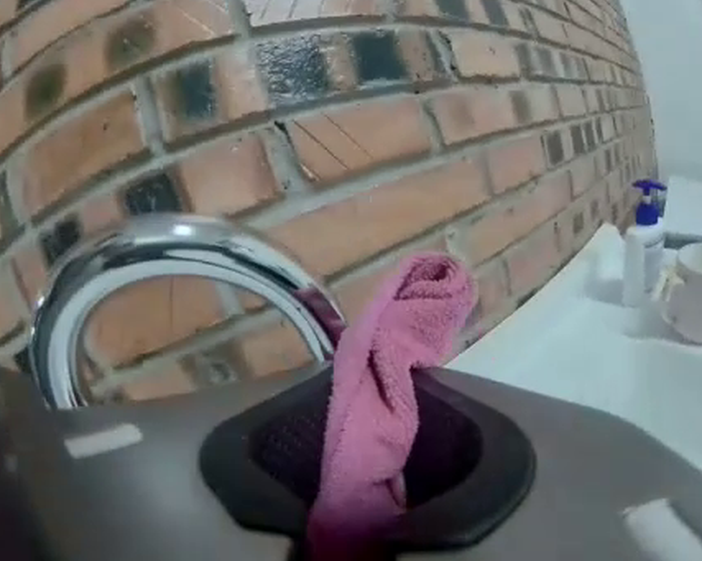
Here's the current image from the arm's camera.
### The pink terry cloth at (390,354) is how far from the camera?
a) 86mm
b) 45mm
a) 86mm

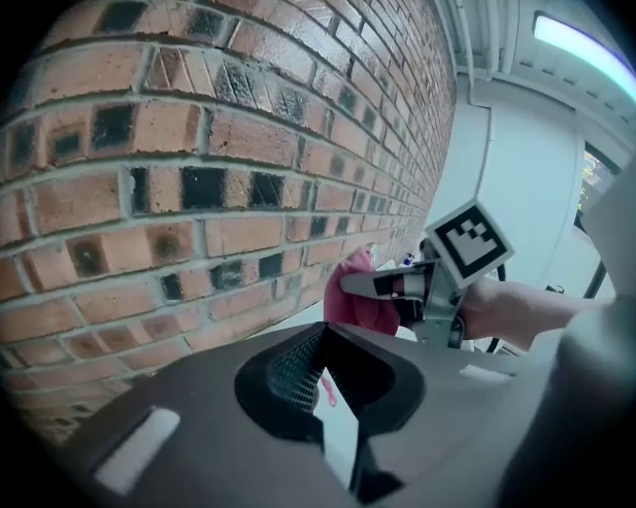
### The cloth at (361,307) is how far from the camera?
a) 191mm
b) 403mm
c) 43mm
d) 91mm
a) 191mm

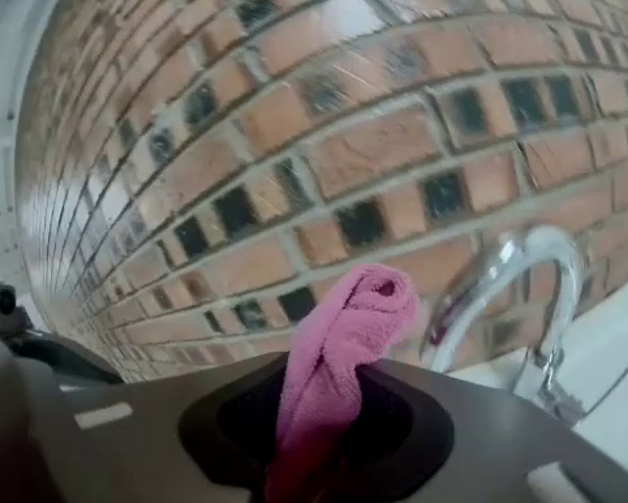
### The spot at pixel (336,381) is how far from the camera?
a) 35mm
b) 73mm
b) 73mm

